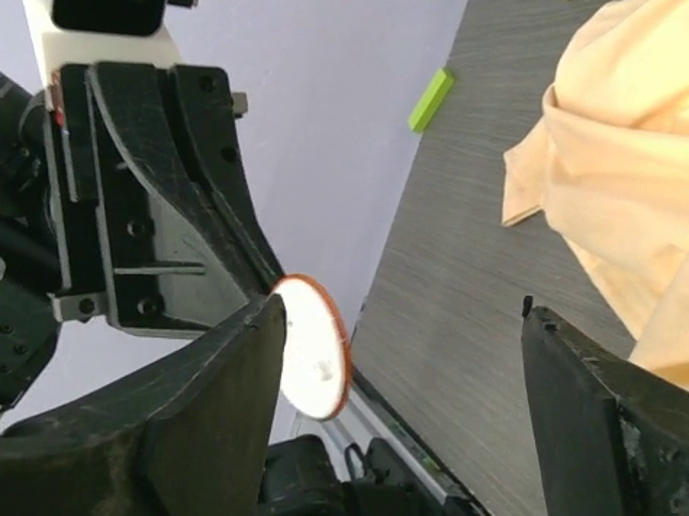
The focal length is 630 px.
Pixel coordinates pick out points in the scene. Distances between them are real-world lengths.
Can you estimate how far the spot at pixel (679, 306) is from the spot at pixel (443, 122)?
Just about 47.3 cm.
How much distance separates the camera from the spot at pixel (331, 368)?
Somewhere near 17.2 cm.
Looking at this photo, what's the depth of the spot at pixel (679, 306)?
Somewhere near 22.7 cm.
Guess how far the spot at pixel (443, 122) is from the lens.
67.0 cm, roughly.
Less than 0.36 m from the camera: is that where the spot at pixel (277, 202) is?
no
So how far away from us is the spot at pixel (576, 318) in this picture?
Around 41.8 cm.
